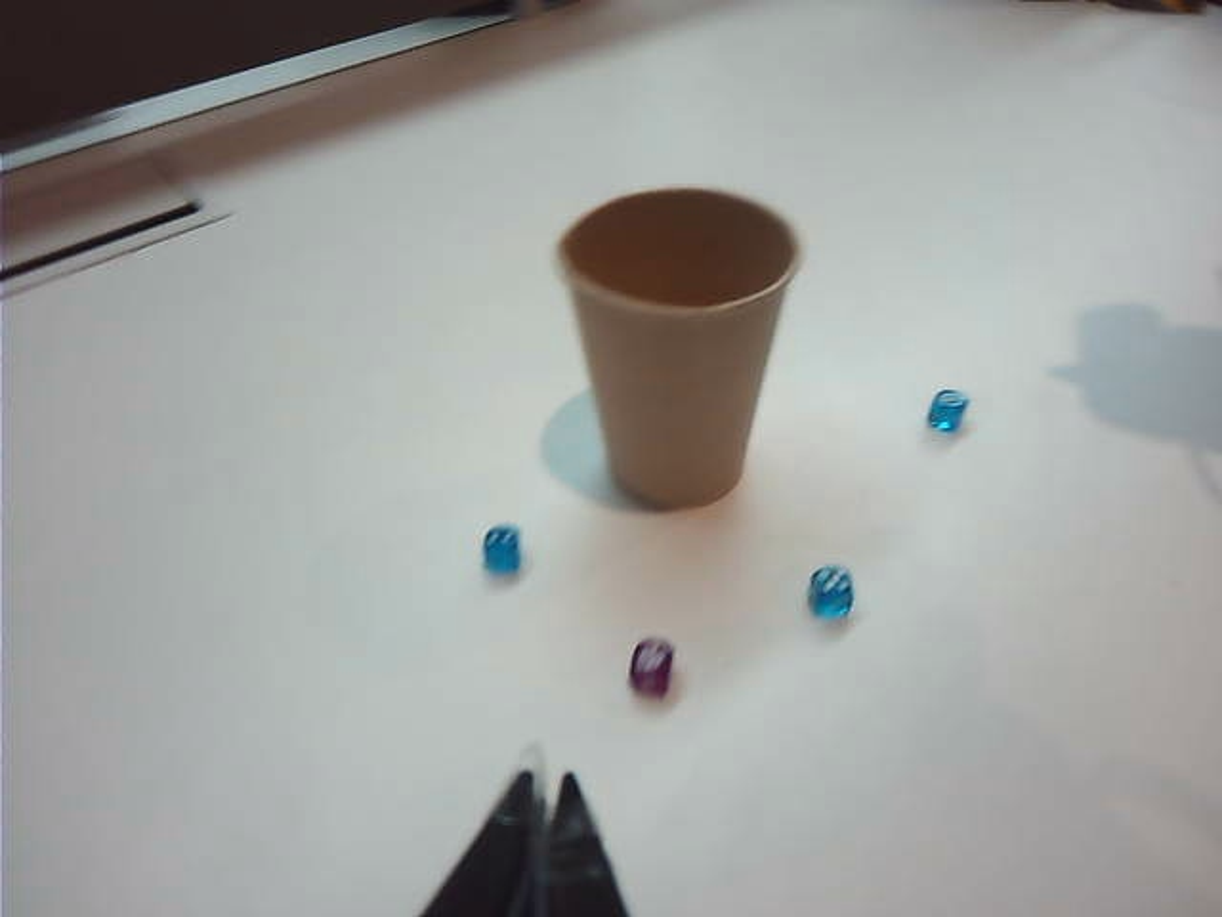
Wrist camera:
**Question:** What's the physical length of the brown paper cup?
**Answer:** Around 10.8 cm.

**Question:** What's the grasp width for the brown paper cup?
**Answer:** Around 6.2 cm.

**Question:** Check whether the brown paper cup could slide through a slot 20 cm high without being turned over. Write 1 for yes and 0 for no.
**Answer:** 1

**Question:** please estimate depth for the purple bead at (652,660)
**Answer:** Around 25.9 cm.

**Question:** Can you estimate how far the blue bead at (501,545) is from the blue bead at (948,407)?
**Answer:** Around 17.9 cm.

